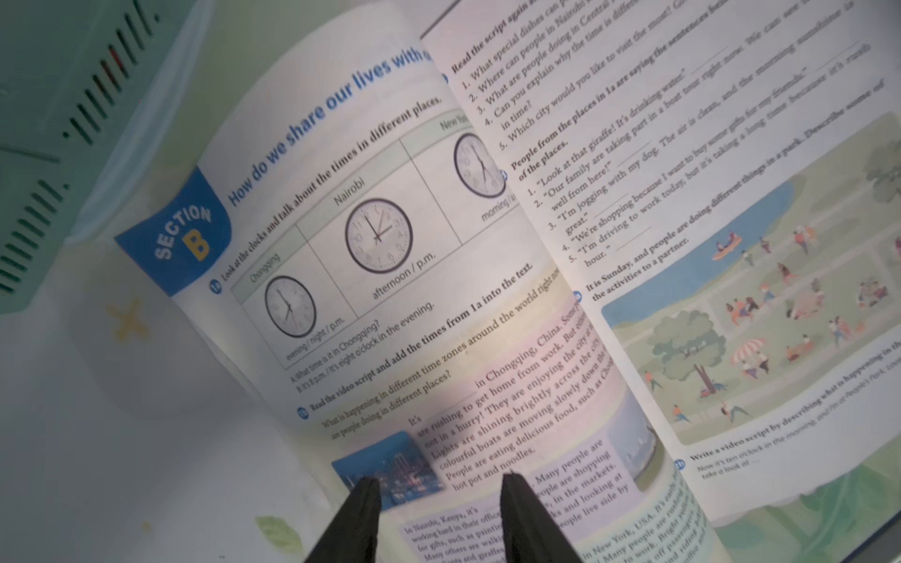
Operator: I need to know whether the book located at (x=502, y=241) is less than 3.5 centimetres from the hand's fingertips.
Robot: no
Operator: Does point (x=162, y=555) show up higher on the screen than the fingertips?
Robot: no
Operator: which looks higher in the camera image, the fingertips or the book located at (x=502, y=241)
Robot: the book located at (x=502, y=241)
